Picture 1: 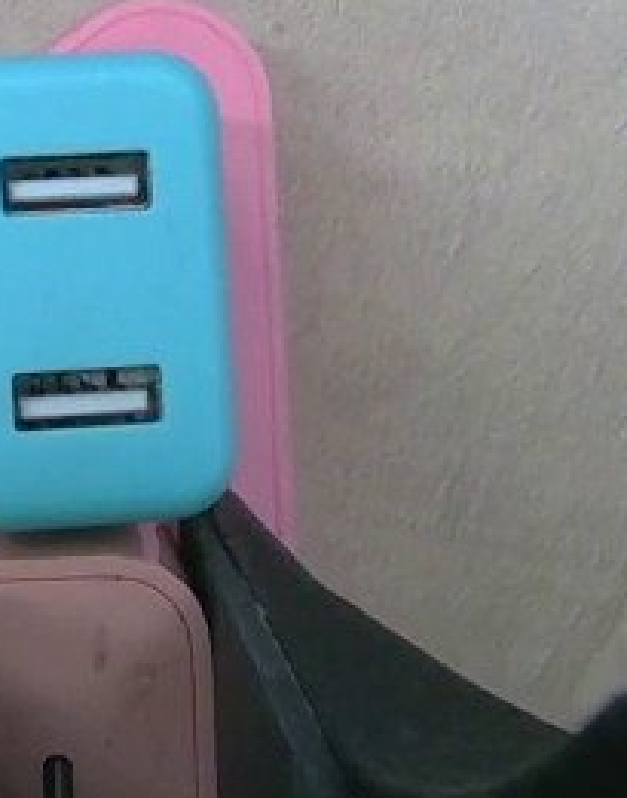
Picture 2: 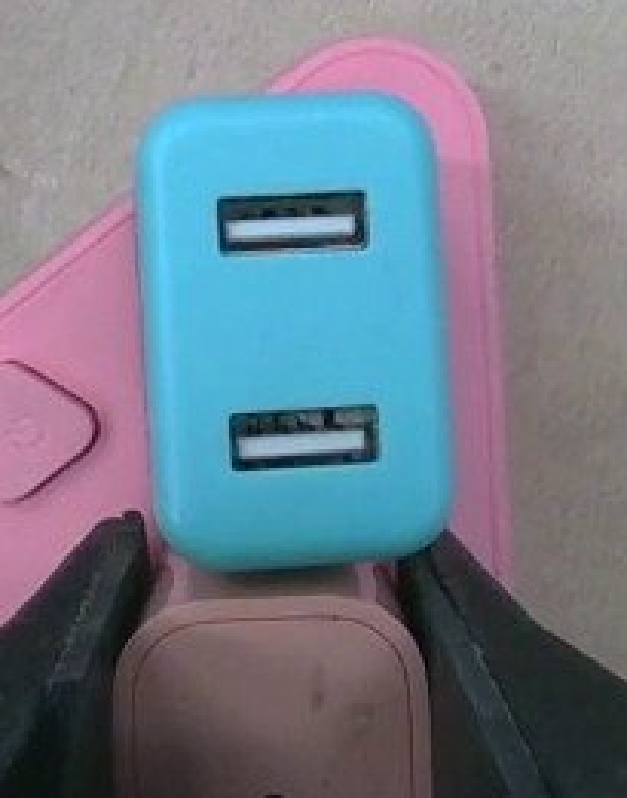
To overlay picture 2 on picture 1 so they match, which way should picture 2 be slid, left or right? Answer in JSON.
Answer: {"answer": "left"}
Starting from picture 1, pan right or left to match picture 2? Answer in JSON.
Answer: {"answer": "left"}
